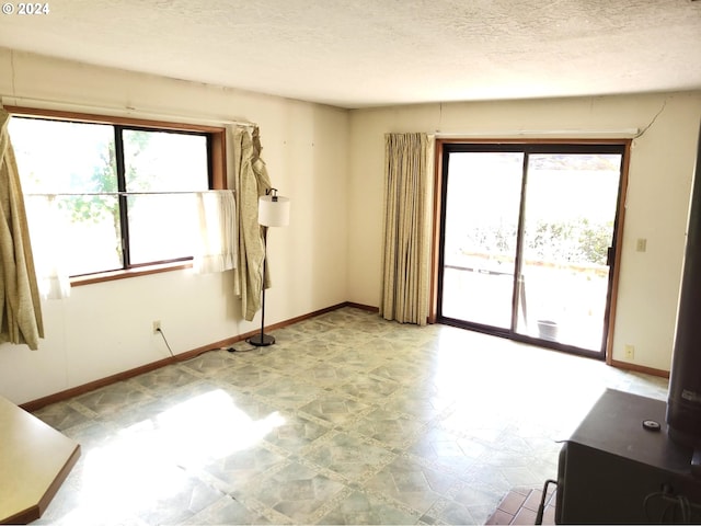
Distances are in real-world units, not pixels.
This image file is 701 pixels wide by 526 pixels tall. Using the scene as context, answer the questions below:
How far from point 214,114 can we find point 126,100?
0.81 meters

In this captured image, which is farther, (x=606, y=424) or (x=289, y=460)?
(x=289, y=460)

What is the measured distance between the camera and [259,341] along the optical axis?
15.9 ft

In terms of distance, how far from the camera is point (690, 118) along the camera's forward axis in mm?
3949

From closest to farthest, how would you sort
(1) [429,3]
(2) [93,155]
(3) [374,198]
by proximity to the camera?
(1) [429,3] < (2) [93,155] < (3) [374,198]

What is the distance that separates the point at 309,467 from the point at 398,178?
3508mm

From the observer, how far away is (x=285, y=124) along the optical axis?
16.8ft

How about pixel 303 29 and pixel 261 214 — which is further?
pixel 261 214

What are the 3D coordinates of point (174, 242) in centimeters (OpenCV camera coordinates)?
(-157, -18, 436)

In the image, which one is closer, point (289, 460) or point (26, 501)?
point (26, 501)

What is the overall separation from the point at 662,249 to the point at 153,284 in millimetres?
4305

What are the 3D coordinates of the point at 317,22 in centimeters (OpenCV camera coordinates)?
(-16, -113, 231)

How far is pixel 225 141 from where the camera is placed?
454 centimetres

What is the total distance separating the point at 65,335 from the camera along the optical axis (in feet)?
11.7

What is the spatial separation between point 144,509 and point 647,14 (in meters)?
3.25

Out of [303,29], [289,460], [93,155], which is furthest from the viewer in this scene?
[93,155]

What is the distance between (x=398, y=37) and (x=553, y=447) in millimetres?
2610

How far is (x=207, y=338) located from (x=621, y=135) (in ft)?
13.6

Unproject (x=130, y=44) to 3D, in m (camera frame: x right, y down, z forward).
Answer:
(-1.28, -1.27, 2.86)

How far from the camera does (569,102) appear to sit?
177 inches

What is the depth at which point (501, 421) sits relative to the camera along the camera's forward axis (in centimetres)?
343

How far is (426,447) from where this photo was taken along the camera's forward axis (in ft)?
10.1

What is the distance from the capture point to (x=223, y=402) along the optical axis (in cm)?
359
